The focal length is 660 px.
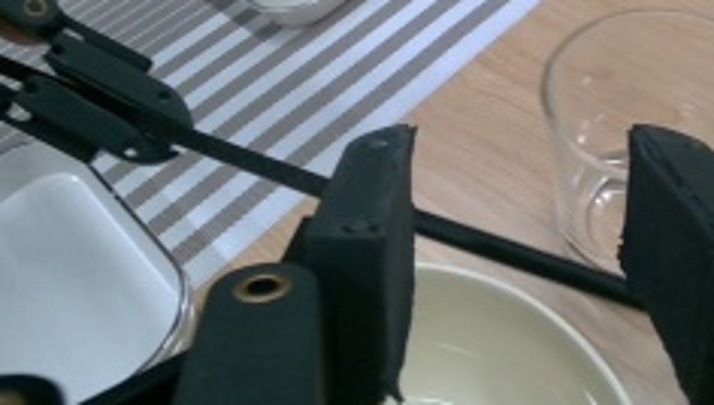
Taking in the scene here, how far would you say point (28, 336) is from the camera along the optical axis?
0.980 ft

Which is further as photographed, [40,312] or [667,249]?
[40,312]

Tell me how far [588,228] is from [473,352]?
68 mm

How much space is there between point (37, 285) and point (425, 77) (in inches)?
7.77

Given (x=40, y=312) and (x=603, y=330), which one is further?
(x=40, y=312)

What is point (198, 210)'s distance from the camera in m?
0.318

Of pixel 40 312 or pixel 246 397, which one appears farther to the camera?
pixel 40 312

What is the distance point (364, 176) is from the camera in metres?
0.089

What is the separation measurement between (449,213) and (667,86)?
10.4 cm

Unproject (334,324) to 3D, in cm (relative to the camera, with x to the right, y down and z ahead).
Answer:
(-0.2, 1.4, 7.9)

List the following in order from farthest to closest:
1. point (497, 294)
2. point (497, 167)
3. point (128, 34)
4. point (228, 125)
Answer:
1. point (128, 34)
2. point (228, 125)
3. point (497, 167)
4. point (497, 294)

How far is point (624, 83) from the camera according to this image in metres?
0.226

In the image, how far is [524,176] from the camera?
0.282m

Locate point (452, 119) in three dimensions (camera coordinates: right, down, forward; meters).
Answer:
(0.046, -0.040, 0.311)

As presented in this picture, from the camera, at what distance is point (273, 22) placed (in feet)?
1.238

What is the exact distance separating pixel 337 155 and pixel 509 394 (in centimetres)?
16.1

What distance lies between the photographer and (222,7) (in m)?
0.404

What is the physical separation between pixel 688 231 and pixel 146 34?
38.5 cm

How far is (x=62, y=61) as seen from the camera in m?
0.180

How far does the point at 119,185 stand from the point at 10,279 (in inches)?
2.33

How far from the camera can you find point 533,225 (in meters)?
0.268

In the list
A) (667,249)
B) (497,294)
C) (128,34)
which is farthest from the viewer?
(128,34)

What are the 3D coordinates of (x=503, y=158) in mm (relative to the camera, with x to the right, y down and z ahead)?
(67, -20, 290)
